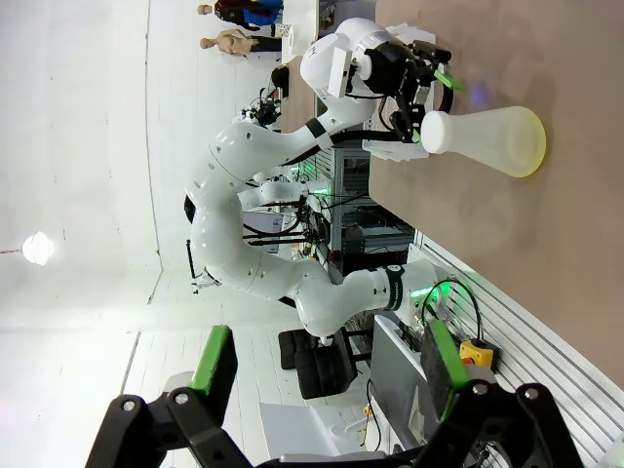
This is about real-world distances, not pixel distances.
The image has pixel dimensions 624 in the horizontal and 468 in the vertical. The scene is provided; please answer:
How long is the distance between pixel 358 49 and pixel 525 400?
55.2cm

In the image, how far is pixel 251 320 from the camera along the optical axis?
4116 mm

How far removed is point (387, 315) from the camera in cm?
121.6

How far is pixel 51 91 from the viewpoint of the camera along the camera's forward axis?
10.656 ft

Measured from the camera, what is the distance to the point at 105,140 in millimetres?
3826

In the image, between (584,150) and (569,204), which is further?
(569,204)

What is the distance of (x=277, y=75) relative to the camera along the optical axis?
2.31m

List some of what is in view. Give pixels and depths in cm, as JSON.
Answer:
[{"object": "flask", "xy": [487, 136], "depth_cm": 38.6}]

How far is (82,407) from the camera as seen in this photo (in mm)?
2421

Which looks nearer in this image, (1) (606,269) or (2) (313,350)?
(1) (606,269)

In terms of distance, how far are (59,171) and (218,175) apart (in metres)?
4.48

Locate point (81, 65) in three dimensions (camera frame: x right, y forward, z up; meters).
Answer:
(-2.844, 3.293, 2.098)

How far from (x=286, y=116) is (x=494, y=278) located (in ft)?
7.25

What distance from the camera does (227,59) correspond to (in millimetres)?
3957

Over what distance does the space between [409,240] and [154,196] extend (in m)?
3.47

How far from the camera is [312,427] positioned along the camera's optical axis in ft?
4.04

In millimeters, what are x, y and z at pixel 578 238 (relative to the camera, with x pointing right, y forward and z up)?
(336, 360, -1)
